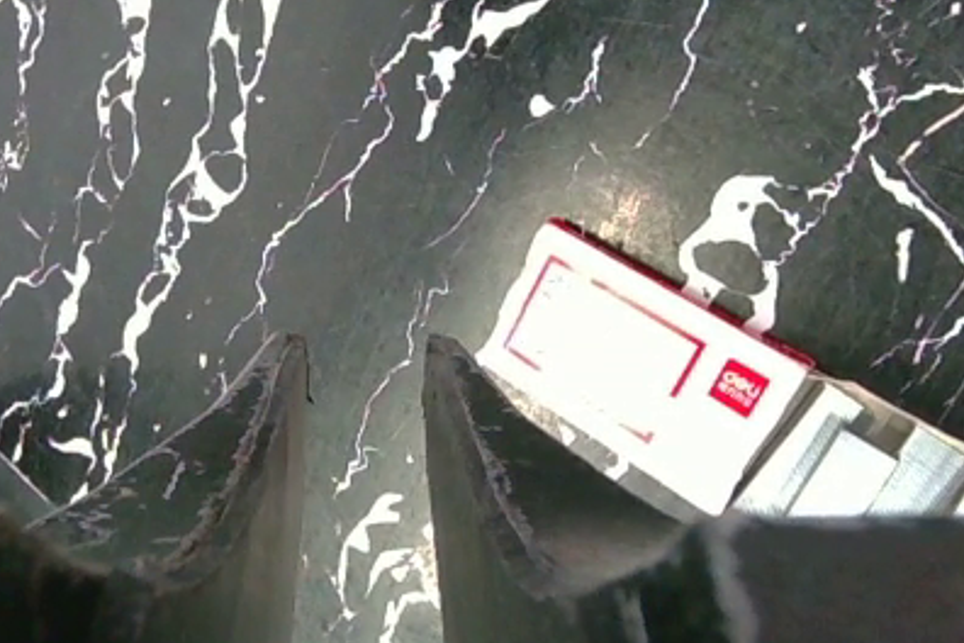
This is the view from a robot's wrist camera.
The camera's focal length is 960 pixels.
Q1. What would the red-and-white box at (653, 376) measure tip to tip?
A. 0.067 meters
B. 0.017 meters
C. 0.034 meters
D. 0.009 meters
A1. A. 0.067 meters

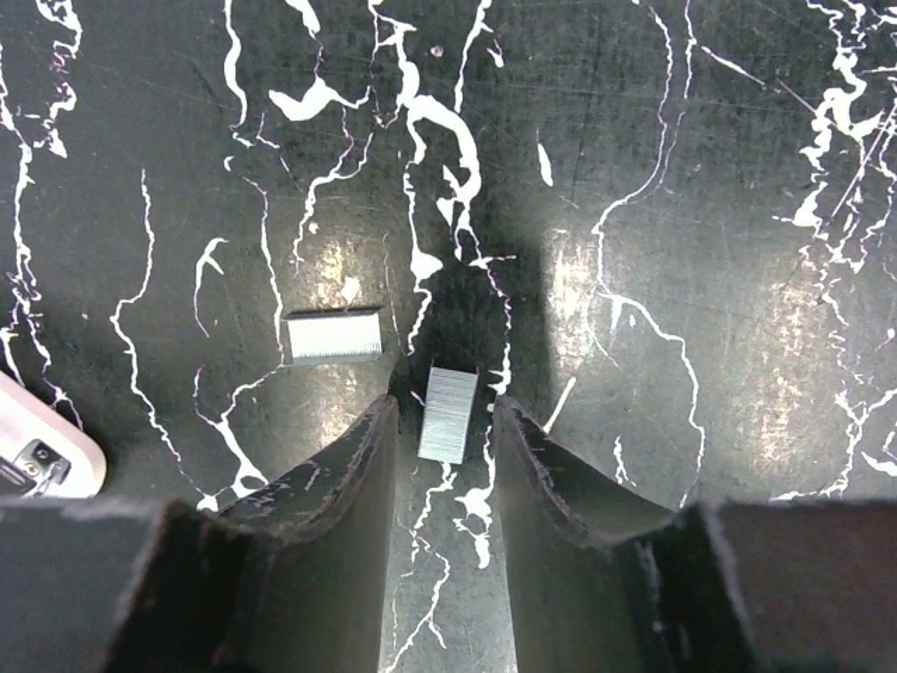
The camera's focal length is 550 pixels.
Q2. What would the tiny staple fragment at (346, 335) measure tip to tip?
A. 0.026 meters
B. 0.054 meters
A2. A. 0.026 meters

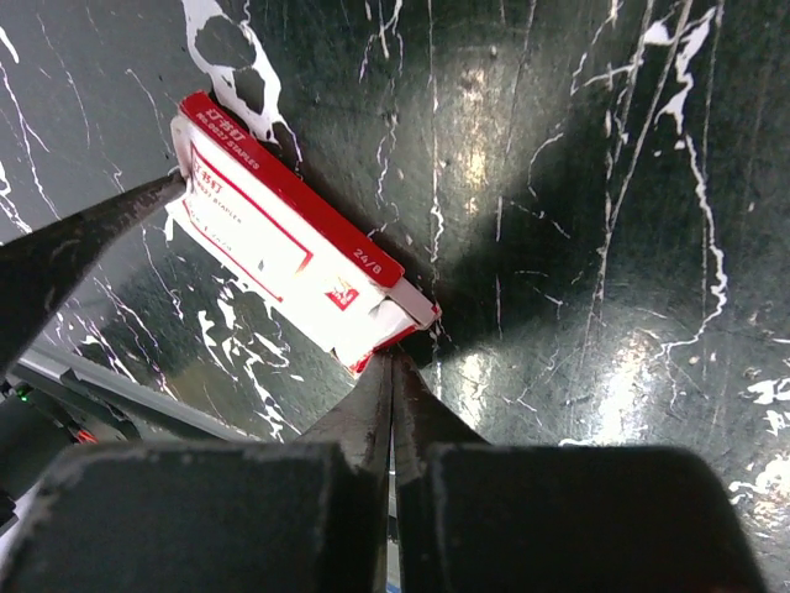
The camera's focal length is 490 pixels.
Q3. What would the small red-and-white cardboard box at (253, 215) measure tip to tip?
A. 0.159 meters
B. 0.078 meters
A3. B. 0.078 meters

